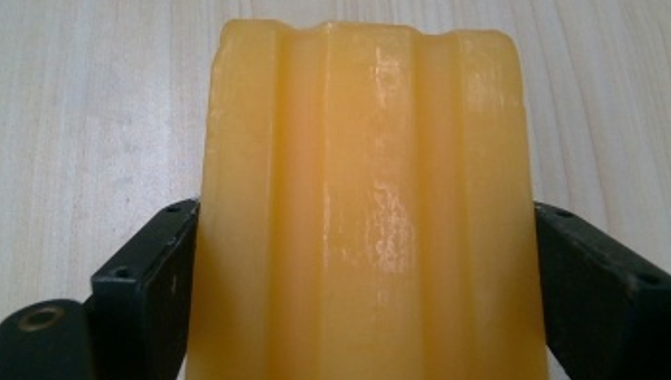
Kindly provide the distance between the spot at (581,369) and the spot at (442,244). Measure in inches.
1.2
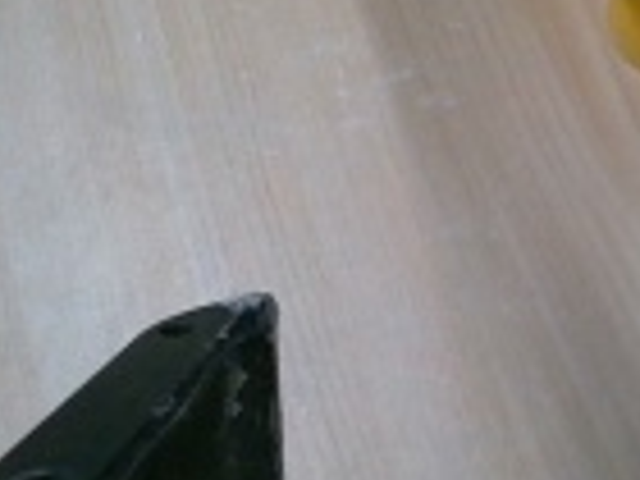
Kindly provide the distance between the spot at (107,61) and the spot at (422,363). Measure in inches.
3.7
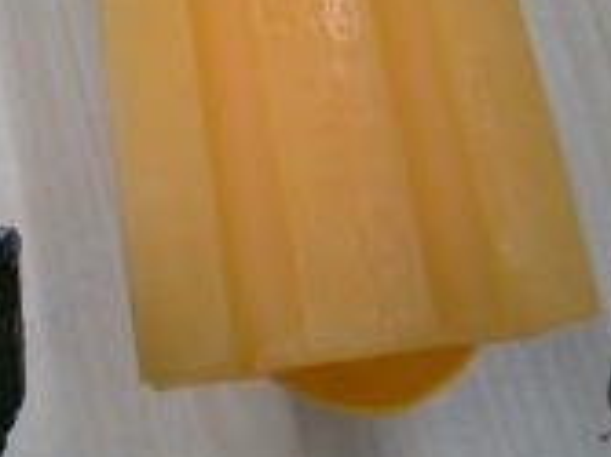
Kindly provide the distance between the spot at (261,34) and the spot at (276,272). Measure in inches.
1.6
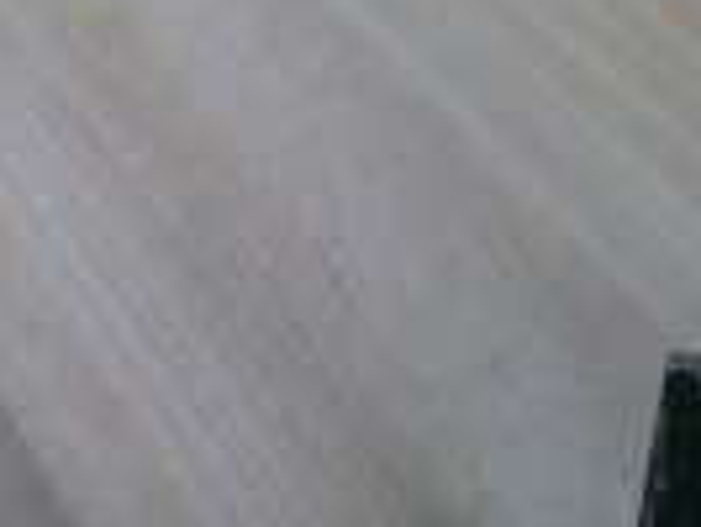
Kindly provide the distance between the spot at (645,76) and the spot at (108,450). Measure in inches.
3.3
